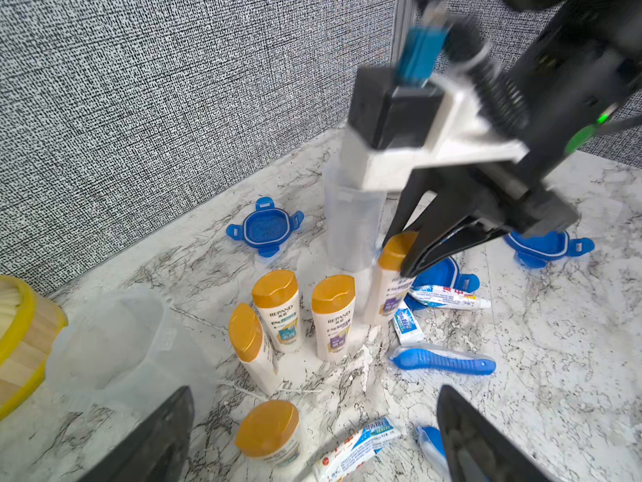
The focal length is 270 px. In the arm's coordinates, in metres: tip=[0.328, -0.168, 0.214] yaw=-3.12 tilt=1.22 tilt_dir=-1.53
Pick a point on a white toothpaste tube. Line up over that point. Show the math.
White toothpaste tube: pixel (360, 447)
Going straight down, the gripper lands at: (324, 467)
Offset right in the image ≈ 0.032 m
Offset up in the image ≈ 0.013 m
Image right, in the arm's axes = (cos(yaw), sin(yaw)) = (cos(-3.12), sin(-3.12)) = (-1.000, -0.022)
Image up, in the arm's axes = (-sin(yaw), cos(yaw)) = (0.022, -1.000)
Move = offset right × image right + offset up × image up = 0.032 × (-1.000, -0.022) + 0.013 × (0.022, -1.000) = (-0.032, -0.014) m
Goal = tip + move = (0.328, -0.168) + (-0.032, -0.014) = (0.296, -0.182) m
Distance to move = √((-0.032)² + (-0.014)²) = 0.035 m
Lined up before the move (within 0.02 m)? 0.035 ≥ 0.02, so no
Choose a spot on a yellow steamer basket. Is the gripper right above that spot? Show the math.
Yellow steamer basket: pixel (4, 385)
Going straight down, the gripper lands at: (324, 467)
Offset right in the image ≈ -0.325 m
Offset up in the image ≈ 0.063 m
Image right, in the arm's axes = (cos(yaw), sin(yaw)) = (cos(-3.12), sin(-3.12)) = (-1.000, -0.022)
Image up, in the arm's axes = (-sin(yaw), cos(yaw)) = (0.022, -1.000)
Move = offset right × image right + offset up × image up = -0.325 × (-1.000, -0.022) + 0.063 × (0.022, -1.000) = (0.326, -0.056) m
Goal = tip + move = (0.328, -0.168) + (0.326, -0.056) = (0.654, -0.224) m
Distance to move = √(0.326² + (-0.056)²) = 0.331 m
Lined up (within 0.02 m)? 0.331 ≥ 0.02, so no
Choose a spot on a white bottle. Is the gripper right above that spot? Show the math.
White bottle: pixel (250, 340)
Going straight down, the gripper lands at: (324, 467)
Offset right in the image ≈ -0.051 m
Offset up in the image ≈ 0.062 m
Image right, in the arm's axes = (cos(yaw), sin(yaw)) = (cos(-3.12), sin(-3.12)) = (-1.000, -0.022)
Image up, in the arm's axes = (-sin(yaw), cos(yaw)) = (0.022, -1.000)
Move = offset right × image right + offset up × image up = -0.051 × (-1.000, -0.022) + 0.062 × (0.022, -1.000) = (0.052, -0.061) m
Goal = tip + move = (0.328, -0.168) + (0.052, -0.061) = (0.380, -0.229) m
Distance to move = √(0.052² + (-0.061)²) = 0.080 m
Lined up (within 0.02 m)? 0.080 ≥ 0.02, so no
